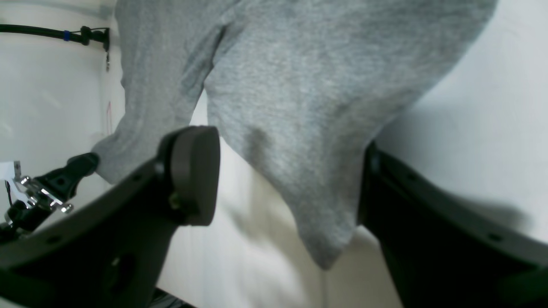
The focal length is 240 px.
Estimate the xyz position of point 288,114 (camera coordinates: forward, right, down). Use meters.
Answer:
(0.160, 0.010, -0.027)

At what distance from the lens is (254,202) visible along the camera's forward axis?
7.31 inches

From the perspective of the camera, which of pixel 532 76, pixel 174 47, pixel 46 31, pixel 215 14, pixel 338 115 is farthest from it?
pixel 46 31

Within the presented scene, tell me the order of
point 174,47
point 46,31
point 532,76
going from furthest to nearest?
point 46,31 > point 174,47 > point 532,76

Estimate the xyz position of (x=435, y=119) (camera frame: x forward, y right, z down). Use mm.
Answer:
(99, 68, -15)

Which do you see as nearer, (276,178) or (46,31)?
(276,178)

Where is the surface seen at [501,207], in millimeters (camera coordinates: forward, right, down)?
(84, 82, 19)

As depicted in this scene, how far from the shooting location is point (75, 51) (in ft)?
2.39

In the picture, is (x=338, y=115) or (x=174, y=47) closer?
(x=338, y=115)

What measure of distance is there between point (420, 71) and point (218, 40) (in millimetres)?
182

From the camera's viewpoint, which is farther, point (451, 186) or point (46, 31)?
point (46, 31)

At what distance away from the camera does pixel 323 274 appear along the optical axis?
0.14 m

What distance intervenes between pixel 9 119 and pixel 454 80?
3.339 ft

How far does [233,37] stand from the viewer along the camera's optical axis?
0.21 m

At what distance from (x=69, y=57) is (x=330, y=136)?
94.3cm

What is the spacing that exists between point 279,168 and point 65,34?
90.1 centimetres

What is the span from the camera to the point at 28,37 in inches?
26.29

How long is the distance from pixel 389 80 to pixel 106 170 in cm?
54.7

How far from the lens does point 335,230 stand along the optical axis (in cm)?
12.7

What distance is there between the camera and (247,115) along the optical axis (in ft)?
0.64

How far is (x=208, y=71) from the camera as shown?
241mm

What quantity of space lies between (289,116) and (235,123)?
0.207ft

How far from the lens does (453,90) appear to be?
0.09m
